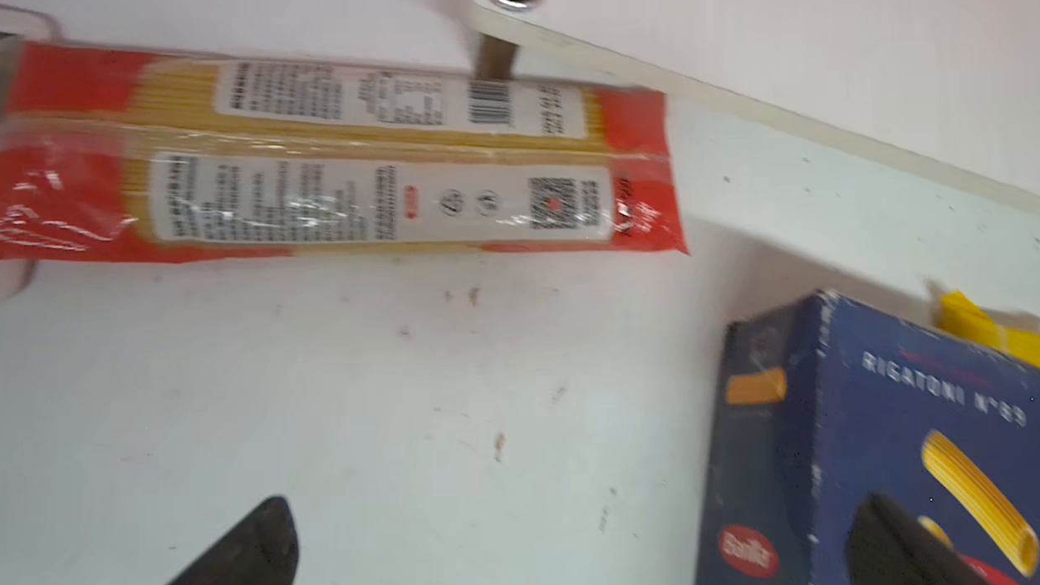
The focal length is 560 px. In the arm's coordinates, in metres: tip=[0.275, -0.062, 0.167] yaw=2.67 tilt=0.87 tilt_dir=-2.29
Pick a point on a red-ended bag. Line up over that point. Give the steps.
Red-ended bag: pixel (326, 158)
Spot straight below the gripper: (455, 484)
Offset right in the picture ~ -0.065 m
Offset up in the picture ~ 0.121 m
Picture right, in the arm's axes = (cos(yaw), sin(yaw)) = (cos(2.67), sin(2.67)) = (-0.891, 0.454)
Picture up, in the arm's axes = (-sin(yaw), cos(yaw)) = (-0.454, -0.891)
Move = offset right * picture right + offset up * picture up = -0.065 * (-0.891, 0.454) + 0.121 * (-0.454, -0.891) = (0.003, -0.137) m
Target = tip + move = (0.275, -0.062) + (0.003, -0.137) = (0.278, -0.199) m
Distance to move = sqrt(0.003**2 + (-0.137)**2) = 0.137 m
Lined up already (within 0.02 m)? 0.137 >= 0.02, so no
